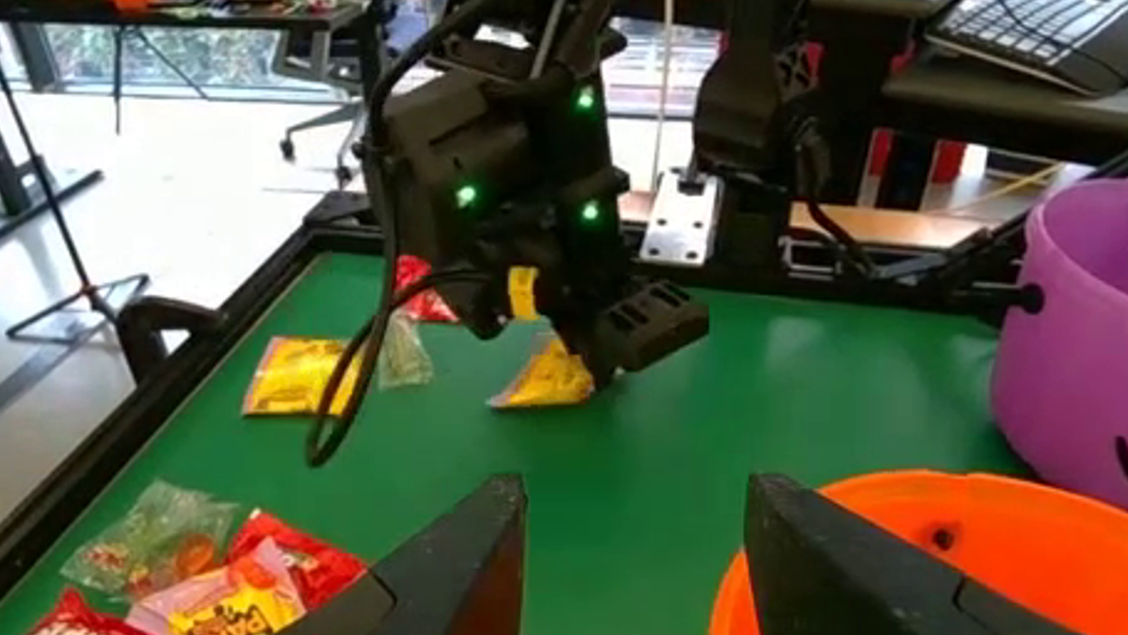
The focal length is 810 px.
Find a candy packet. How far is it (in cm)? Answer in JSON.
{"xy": [159, 546], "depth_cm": 41.3}
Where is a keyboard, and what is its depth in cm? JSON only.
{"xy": [1062, 26], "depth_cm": 86.5}
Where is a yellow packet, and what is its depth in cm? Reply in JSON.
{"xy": [296, 365], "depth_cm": 54.6}
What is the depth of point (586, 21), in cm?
34.5
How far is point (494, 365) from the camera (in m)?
0.552
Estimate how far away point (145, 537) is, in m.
0.421
